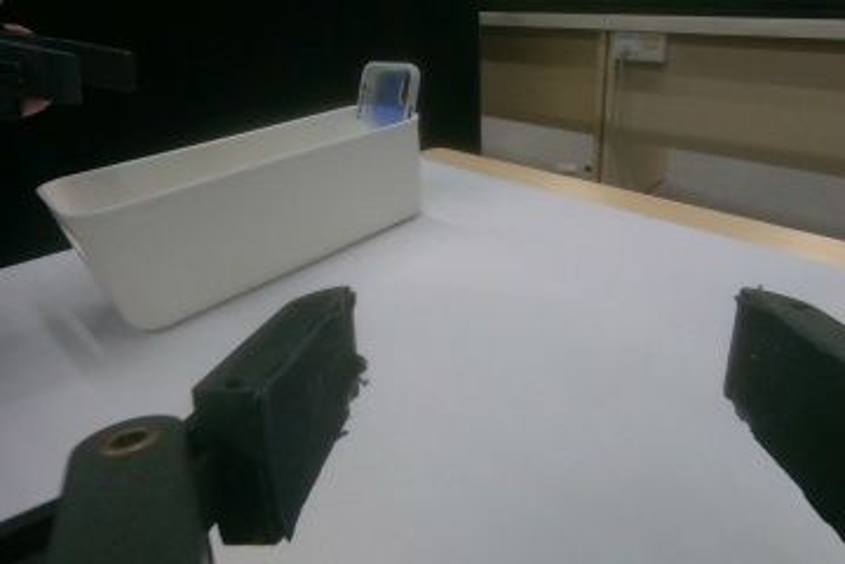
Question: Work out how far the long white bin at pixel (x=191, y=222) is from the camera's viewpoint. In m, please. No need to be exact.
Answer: 0.33 m.

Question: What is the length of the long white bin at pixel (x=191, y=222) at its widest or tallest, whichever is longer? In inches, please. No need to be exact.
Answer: 10 in.

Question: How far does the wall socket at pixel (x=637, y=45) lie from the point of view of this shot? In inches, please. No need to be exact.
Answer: 65 in.

